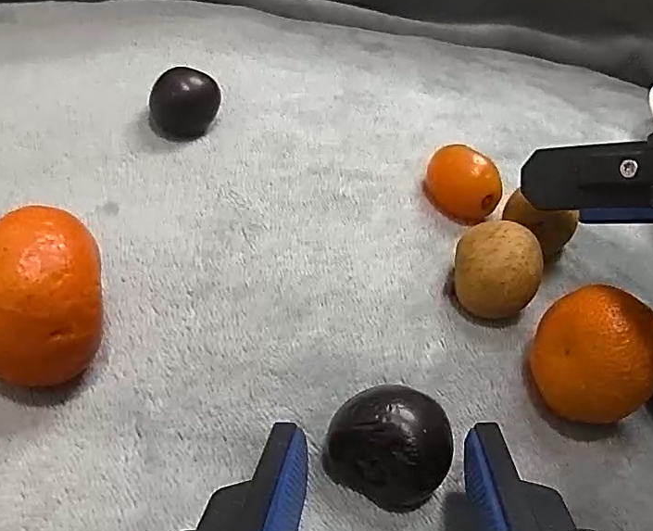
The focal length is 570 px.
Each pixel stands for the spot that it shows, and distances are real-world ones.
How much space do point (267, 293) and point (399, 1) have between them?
214mm

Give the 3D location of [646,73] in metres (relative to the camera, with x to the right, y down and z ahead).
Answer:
(0.218, -0.137, 0.334)

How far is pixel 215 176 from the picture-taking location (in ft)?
0.594

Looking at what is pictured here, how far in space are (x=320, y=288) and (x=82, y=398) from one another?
7.0 centimetres

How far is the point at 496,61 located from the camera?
283 mm

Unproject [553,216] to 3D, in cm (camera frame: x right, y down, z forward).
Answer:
(7.0, -1.6, 16.8)

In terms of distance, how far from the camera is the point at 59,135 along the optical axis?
180mm

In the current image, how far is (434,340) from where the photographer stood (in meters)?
0.152

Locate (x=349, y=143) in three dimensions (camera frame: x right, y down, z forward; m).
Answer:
(0.008, -0.045, 0.206)

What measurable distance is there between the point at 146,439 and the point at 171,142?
0.108 metres

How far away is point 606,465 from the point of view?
131mm

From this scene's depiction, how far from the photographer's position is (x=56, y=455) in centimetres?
11.0

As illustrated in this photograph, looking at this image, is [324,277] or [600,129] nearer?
[324,277]

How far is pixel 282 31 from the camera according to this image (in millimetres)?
256

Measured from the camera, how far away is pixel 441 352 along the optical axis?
149mm

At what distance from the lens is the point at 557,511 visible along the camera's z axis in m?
0.083

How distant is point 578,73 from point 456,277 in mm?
216

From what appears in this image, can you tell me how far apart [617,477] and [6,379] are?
15.3 cm

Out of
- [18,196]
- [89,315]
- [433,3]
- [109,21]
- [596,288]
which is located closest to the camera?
[89,315]

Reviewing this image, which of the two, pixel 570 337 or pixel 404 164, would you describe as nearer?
pixel 570 337

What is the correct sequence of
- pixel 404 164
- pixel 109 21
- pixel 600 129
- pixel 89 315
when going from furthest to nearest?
pixel 600 129
pixel 109 21
pixel 404 164
pixel 89 315

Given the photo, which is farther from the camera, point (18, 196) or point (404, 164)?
point (404, 164)

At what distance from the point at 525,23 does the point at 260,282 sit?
0.251 m
